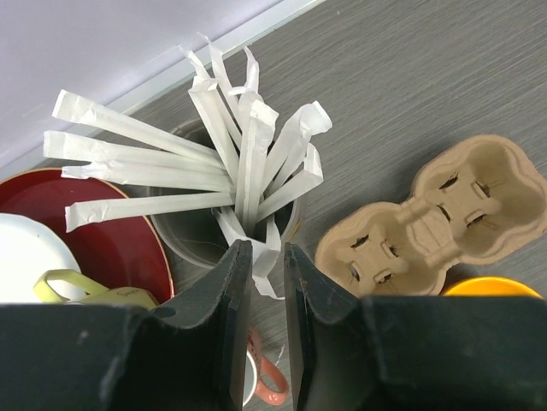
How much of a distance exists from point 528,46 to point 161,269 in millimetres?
458

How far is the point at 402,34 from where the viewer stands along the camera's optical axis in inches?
14.39

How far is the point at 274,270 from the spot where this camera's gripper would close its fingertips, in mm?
229

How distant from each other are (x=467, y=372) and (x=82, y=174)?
0.202 meters

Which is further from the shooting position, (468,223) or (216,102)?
(468,223)

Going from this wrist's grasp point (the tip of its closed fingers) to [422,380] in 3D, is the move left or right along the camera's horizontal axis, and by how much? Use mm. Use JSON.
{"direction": "right", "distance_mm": 17}

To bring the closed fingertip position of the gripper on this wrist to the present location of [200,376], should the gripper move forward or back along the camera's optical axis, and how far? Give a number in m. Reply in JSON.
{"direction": "back", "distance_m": 0.093}

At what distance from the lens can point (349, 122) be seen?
0.369 metres

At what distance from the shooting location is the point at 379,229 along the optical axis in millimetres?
341

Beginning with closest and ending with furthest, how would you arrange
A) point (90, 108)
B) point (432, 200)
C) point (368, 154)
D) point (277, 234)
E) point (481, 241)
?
point (90, 108) → point (277, 234) → point (481, 241) → point (432, 200) → point (368, 154)

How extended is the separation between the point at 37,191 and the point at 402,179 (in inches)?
17.08

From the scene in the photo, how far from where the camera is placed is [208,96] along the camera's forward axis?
0.626 ft

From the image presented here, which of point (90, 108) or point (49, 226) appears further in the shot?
point (49, 226)

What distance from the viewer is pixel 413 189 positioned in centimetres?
30.8

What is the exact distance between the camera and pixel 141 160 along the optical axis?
0.213 meters

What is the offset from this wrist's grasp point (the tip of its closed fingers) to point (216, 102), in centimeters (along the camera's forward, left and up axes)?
(4.8, 3.1, 8.0)

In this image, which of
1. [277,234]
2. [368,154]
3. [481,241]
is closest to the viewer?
[277,234]

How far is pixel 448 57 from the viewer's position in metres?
0.358

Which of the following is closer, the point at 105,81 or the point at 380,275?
the point at 380,275

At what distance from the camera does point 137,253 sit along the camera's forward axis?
15.25 inches

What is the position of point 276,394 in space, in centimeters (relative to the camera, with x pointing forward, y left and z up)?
(29.8, -0.2, -16.7)

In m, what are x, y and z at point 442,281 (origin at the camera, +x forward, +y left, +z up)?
(0.295, -0.149, -0.065)

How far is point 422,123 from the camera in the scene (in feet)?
1.175

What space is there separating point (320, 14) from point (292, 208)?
0.275 metres

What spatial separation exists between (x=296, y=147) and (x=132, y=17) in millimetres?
269

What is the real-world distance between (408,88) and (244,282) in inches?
13.27

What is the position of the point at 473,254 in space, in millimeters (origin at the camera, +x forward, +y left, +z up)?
(295, -177, -42)
